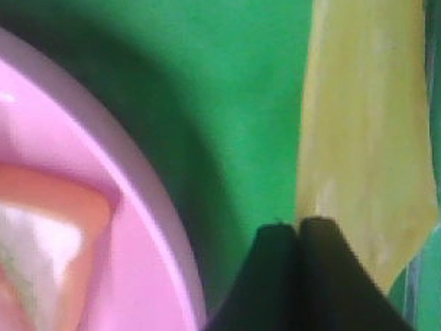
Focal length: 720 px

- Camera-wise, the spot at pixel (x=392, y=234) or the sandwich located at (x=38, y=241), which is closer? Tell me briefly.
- The spot at pixel (x=392, y=234), by the look of it.
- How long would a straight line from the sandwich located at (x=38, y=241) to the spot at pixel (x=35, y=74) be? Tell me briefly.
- Straight line: 0.053 metres.
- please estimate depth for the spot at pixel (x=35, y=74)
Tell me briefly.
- That's 0.181 metres.
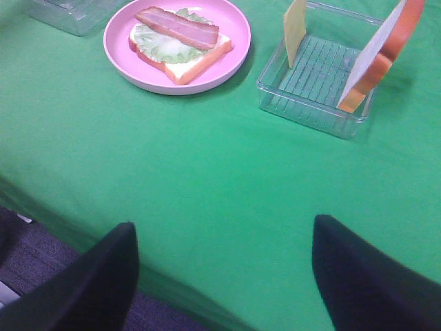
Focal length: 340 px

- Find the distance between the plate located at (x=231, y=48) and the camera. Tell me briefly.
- I'd estimate 0.506 metres.
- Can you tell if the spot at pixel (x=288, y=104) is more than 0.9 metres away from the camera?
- No.
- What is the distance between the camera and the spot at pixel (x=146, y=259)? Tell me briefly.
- 0.351 metres from the camera.
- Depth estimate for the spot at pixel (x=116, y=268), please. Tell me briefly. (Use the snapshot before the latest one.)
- 0.232 metres, roughly.
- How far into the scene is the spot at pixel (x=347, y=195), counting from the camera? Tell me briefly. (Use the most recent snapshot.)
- Somewhere near 0.384 metres.
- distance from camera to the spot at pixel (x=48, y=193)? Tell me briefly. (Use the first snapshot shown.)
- Approximately 0.213 metres.
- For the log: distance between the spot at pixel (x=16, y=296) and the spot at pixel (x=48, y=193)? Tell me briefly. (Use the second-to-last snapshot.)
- The distance is about 0.029 metres.
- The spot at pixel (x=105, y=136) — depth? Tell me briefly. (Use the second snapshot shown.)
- 0.425 metres from the camera.
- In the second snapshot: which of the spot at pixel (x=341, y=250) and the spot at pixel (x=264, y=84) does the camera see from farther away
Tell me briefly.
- The spot at pixel (x=264, y=84) sits farther back.
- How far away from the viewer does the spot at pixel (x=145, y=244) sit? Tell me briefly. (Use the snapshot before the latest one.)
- Looks like 0.222 metres.
